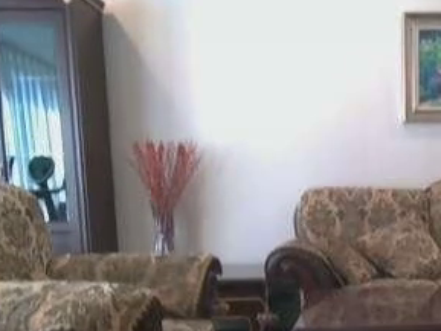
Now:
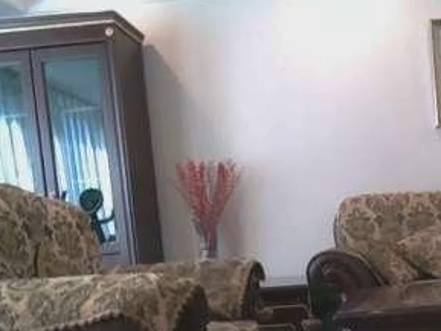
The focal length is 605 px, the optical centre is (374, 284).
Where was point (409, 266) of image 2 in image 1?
[368, 264]
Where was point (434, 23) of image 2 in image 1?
[407, 16]
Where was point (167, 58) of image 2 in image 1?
[128, 30]
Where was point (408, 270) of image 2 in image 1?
[367, 269]
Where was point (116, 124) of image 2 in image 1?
[71, 95]
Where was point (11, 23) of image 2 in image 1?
out of view
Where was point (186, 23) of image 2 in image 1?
out of view
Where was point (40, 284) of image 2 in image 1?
out of view
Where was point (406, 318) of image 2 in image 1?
out of view
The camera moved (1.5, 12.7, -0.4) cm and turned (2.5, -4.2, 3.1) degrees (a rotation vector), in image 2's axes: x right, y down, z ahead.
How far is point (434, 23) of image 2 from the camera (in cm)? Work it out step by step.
In image 1: (407, 16)
Lens distortion: small
Corrected for the turn = (407, 16) rotated by (-2.5, 4.2, -3.1) degrees = (437, 43)
Shift in y = 43 - 23 = 20 px
Pixels from centre = 43 - 284 = -241 px
Depth = (focal length * move down - pixels from centre * move ahead) / shift = (605 * 12.7 - (-241) * (-0.4)) / 20 = (7683.5 - 96.4) / 20 = 7587.1 / 20 = 379.4 cm
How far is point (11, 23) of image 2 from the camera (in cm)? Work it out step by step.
In image 1: out of view, so can't triangulate
Estimated depth: about 340.0 cm
